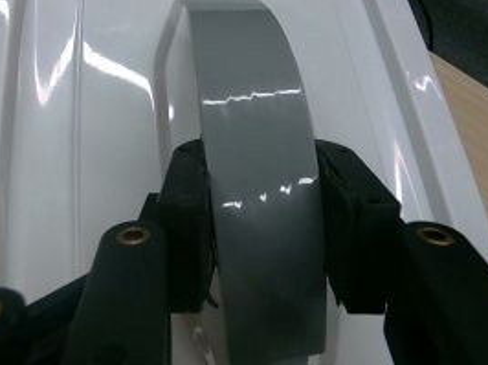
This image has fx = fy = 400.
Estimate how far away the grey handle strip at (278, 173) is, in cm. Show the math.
Actual size ≈ 2.4 cm
Opposite edges: (211, 182), (317, 169)
Apparent size = sqrt((317 - 211)^2 + (182 - 169)^2) = 107 px
Depth = focal length * actual size / apparent size = 400 * 2.4 / 107 = 9.0 cm
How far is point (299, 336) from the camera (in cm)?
8.6
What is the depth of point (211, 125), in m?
0.09
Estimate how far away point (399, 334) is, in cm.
6.9
